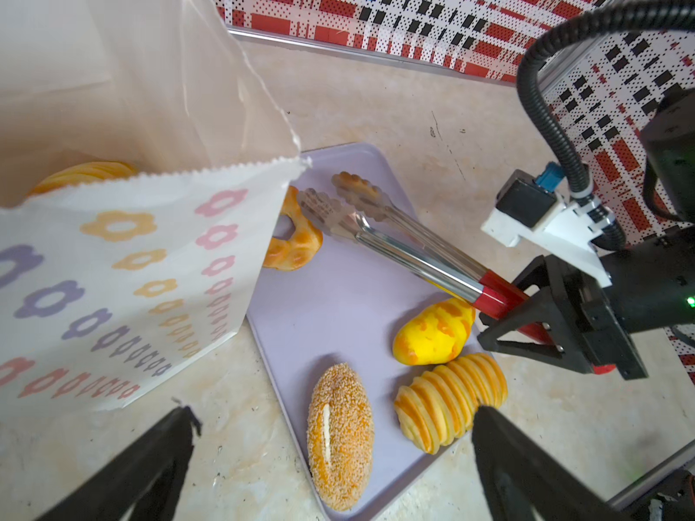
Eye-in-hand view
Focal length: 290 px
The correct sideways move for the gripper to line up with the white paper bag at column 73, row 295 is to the left.
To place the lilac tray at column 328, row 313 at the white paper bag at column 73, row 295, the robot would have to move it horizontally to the left in the image.
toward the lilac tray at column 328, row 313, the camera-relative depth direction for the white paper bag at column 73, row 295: farther
